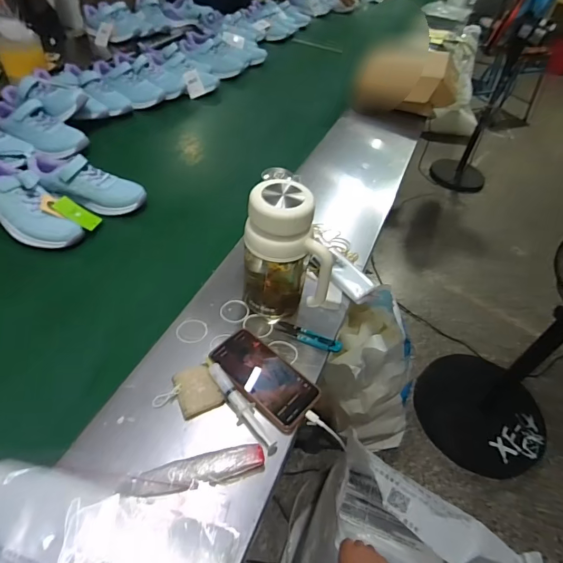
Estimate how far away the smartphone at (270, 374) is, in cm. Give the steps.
Edges: (222, 342), (304, 417)
Actual span across the line of sight: about 15.6 cm
Apparent span = sqrt((304 - 222)^2 + (417 - 342)^2) = 111 px
Focal length: about 400 px
Distance = focal length * actual span / apparent span = 400 * 15.6 / 111 = 56.2 cm
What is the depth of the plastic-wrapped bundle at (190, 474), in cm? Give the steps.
Edges: (117, 492), (264, 455)
Actual span across the line of sight: about 17.6 cm
Apparent span = sqrt((264 - 117)^2 + (492 - 455)^2) = 152 px
Distance = focal length * actual span / apparent span = 400 * 17.6 / 152 = 46.3 cm
